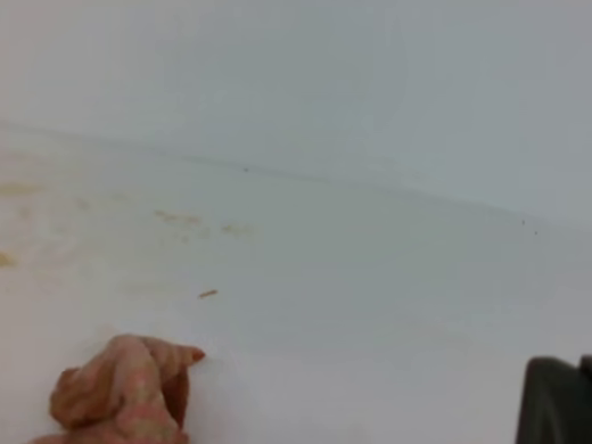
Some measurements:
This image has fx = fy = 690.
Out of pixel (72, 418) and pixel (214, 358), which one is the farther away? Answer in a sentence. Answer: I think pixel (214, 358).
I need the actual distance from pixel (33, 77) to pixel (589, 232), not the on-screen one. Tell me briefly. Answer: Just about 0.509 meters.
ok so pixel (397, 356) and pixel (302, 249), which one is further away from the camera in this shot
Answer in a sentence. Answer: That's pixel (302, 249).
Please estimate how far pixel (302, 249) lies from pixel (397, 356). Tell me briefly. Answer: Straight line: 0.128 meters.
